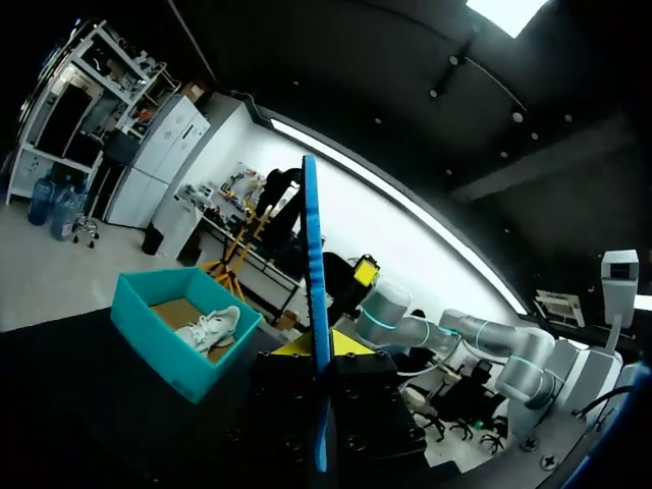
[request] What's the range from the camera to the spot at pixel (333, 317)?
A) 1.1 feet
B) 0.7 feet
C) 0.5 feet
D) 1.7 feet
[reply] A
[request] Who's farther from the camera here, the spot at pixel (269, 288) or the spot at pixel (185, 223)?
A) the spot at pixel (269, 288)
B) the spot at pixel (185, 223)
[reply] A
[request] Let me know the depth of the spot at pixel (412, 223).
A) 2.7 feet
B) 5.4 feet
C) 10.9 feet
[reply] C
[request] Is the spot at pixel (441, 274) or the spot at pixel (274, 205) the nearer one?
A) the spot at pixel (441, 274)
B) the spot at pixel (274, 205)
[reply] B
[request] I'm checking: the spot at pixel (269, 216) further than 16 feet from the camera?
A) Yes
B) No
[reply] B
[request] I'd like to know the distance between the spot at pixel (274, 205) and the spot at pixel (269, 216).
A) 1.3 feet
B) 0.6 feet
C) 0.3 feet
[reply] B
[request] How far would I have to move to get from the spot at pixel (412, 223) to the spot at pixel (333, 317) in a straight line?
A) 11.0 feet
B) 18.1 feet
[reply] A
